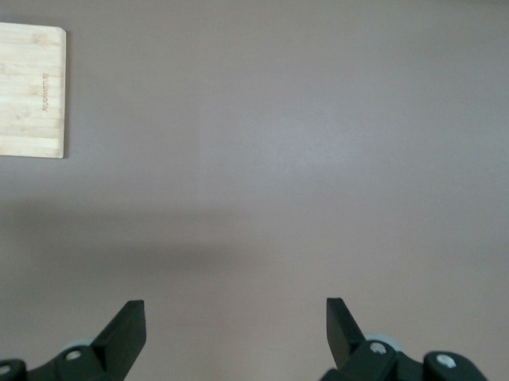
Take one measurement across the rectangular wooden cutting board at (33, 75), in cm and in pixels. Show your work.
Physical span ≈ 23.8 cm
Edges: (33, 25), (33, 155)
Span in pixels = 155 − 25 = 130 px
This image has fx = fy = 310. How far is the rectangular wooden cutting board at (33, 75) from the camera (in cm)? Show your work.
Distance from the camera = focal length × physical span / span in pixels = 310 × 23.8 / 130 = 56.8 cm
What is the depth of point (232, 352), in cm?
61.8
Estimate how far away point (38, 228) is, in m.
0.595
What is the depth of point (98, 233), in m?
0.598
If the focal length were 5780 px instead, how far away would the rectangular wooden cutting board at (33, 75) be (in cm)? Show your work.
Distance from the camera = focal length × physical span / span in pixels = 5780 × 23.8 / 130 = 1058.2 cm
